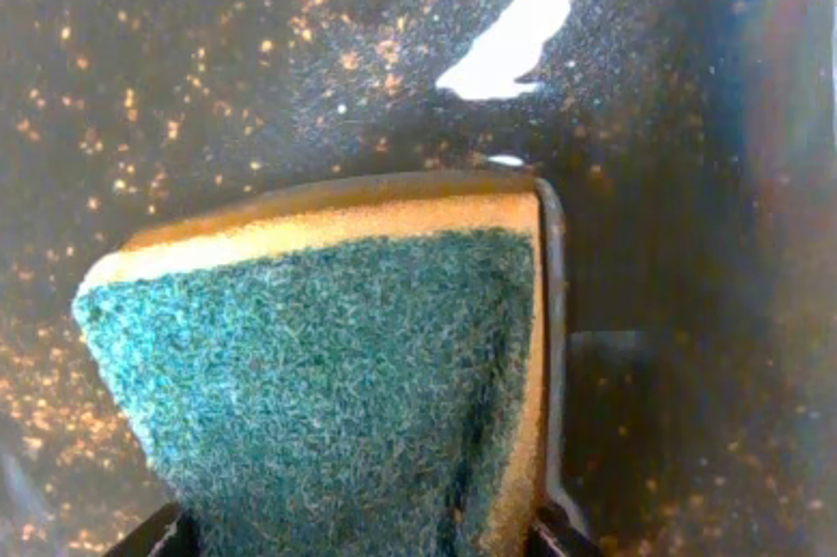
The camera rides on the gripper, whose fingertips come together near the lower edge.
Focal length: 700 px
[request] What is the distance that the fingertips are from the green-and-yellow sponge located at column 315, row 377? Round it.
[reply] about 3 cm
